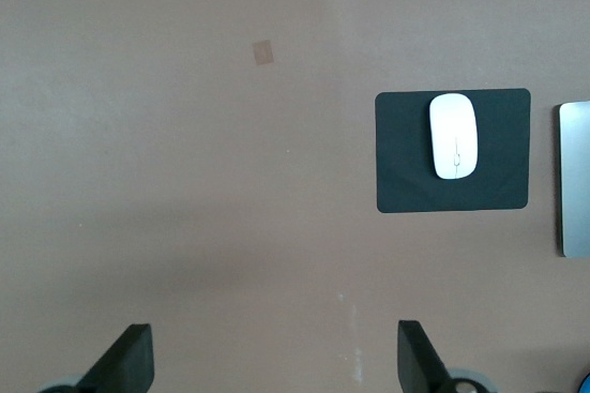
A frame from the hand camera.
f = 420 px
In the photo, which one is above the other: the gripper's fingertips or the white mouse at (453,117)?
the white mouse at (453,117)

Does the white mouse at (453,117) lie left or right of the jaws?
right

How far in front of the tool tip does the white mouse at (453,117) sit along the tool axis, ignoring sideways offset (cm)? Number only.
39

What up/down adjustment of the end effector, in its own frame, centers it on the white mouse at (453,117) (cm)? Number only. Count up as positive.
10

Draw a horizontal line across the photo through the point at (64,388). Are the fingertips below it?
no

